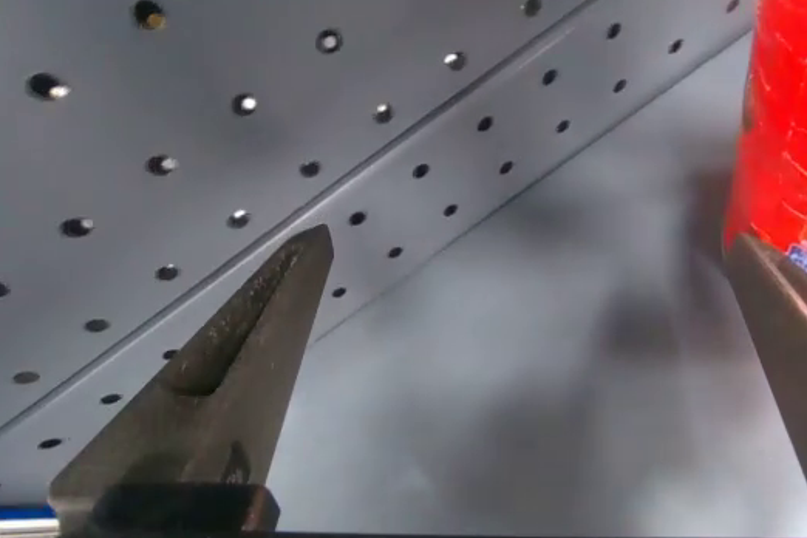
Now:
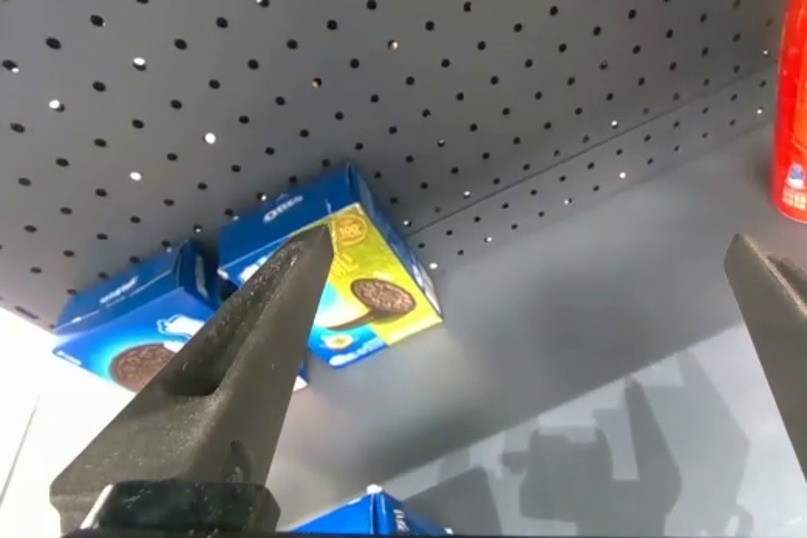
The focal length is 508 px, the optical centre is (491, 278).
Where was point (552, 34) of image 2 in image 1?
out of view
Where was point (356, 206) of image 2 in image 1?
out of view
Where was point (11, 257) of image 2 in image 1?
out of view
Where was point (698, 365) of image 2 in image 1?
out of view
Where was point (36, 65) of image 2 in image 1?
out of view
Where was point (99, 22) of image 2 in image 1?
out of view
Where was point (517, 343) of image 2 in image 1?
out of view
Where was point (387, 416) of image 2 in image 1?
out of view
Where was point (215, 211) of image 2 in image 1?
out of view
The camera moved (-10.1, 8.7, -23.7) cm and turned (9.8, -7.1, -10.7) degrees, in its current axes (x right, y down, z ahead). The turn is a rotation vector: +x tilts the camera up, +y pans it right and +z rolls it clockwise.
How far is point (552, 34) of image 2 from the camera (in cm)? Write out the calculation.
Match in image 1: out of view, so can't triangulate
Depth by eye ≈ 33.5 cm
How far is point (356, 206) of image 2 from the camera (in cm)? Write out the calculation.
Match in image 1: out of view, so can't triangulate
Depth by eye ≈ 31.8 cm
